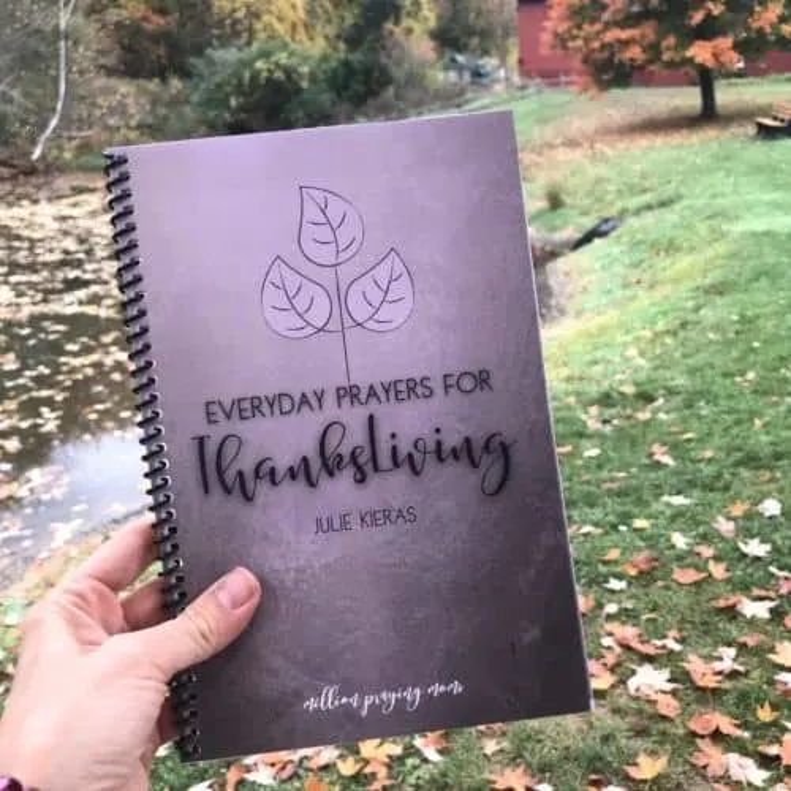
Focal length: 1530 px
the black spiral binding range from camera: 20.9 in
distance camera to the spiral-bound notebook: 21.1 in
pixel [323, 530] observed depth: 21.1 in
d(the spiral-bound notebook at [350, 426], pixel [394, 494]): 1.1 in
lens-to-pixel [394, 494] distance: 21.2 in
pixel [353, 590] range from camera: 21.2 in
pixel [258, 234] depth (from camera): 20.9 in
